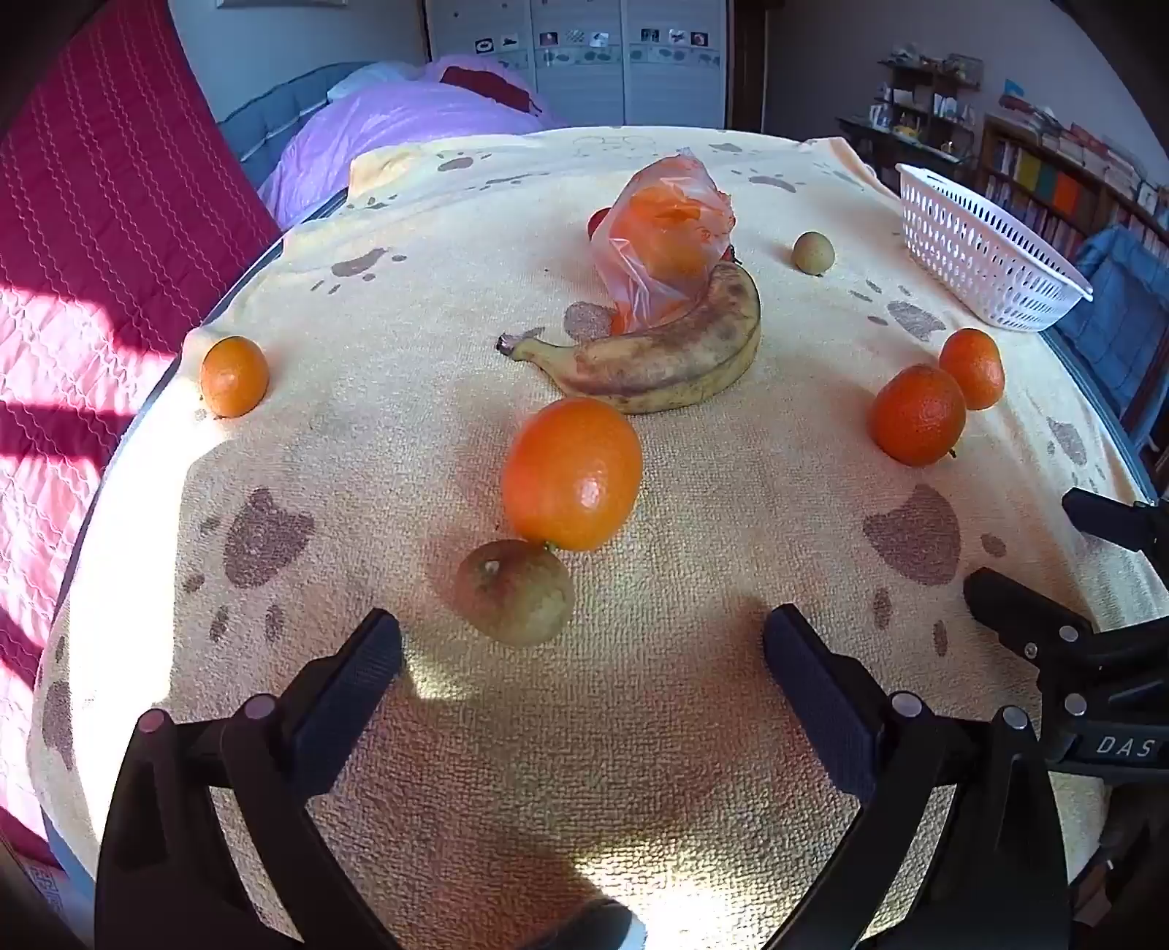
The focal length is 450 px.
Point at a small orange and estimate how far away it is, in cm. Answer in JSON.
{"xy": [234, 377], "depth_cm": 16.2}
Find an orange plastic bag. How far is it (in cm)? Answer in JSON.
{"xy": [665, 234], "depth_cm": 15.8}
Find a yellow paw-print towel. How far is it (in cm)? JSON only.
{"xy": [658, 731], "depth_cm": 9.5}
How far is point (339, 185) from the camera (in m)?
0.874
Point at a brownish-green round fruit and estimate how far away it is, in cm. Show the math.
Location: (516, 593)
Edges: (468, 554), (561, 628)
Apparent size = √((561 - 468)² + (628 - 554)²) = 119 px
True size ≈ 2.8 cm
Distance = focal length · true size / apparent size = 450 · 2.8 / 119 = 10.6 cm
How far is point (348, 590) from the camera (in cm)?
12.0
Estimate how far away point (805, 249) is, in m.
0.219
